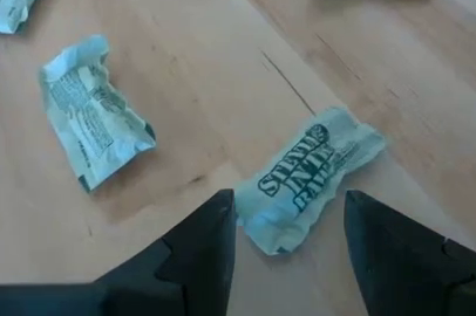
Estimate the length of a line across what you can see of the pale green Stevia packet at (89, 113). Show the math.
True span: about 2.7 cm
Opposite edges: (55, 131), (122, 96)
Span in pixels = sqrt((122 - 55)^2 + (131 - 96)^2) = 76 px
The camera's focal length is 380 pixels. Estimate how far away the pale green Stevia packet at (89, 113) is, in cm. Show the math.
Depth = focal length * true span / span in pixels = 380 * 2.7 / 76 = 13.5 cm
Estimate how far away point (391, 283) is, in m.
0.077
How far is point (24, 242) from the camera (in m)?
0.115
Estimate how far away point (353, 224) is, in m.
0.097
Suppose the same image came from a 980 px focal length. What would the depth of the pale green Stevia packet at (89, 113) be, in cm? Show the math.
Depth = focal length * true span / span in pixels = 980 * 2.7 / 76 = 34.8 cm
